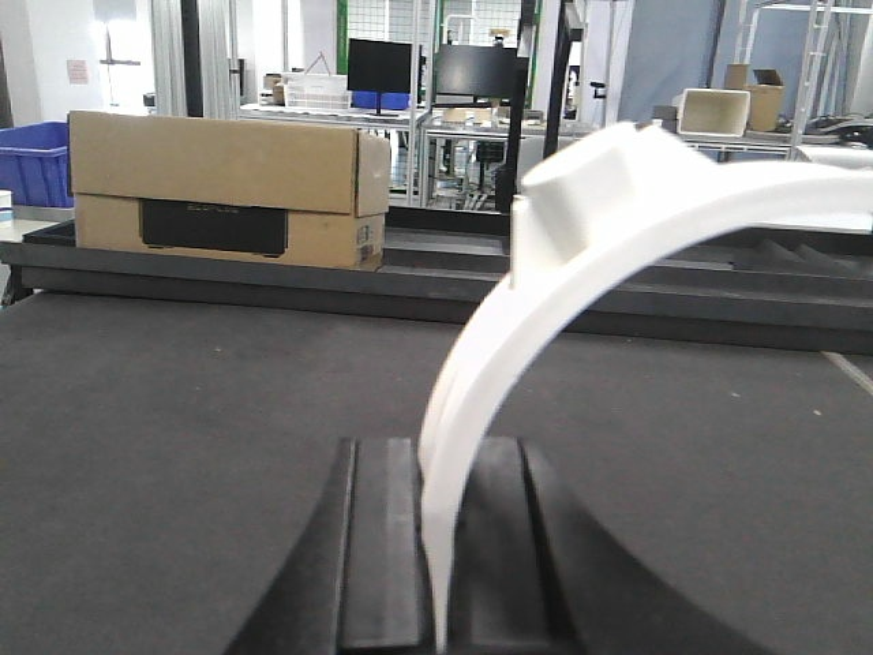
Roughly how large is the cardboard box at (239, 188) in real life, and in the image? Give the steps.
Real span ~ 49.0 cm
Endpoints: (72, 176), (386, 200)
Apparent span = sqrt((386 - 72)**2 + (200 - 176)**2) = 315 px
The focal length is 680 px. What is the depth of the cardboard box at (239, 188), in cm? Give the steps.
Depth = focal length * real span / apparent span = 680 * 49.0 / 315 = 105.8 cm
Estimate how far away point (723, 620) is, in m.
0.51
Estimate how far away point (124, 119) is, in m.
1.02
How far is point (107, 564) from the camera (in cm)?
53.9
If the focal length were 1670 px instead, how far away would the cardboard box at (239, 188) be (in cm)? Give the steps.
Depth = focal length * real span / apparent span = 1670 * 49.0 / 315 = 259.8 cm
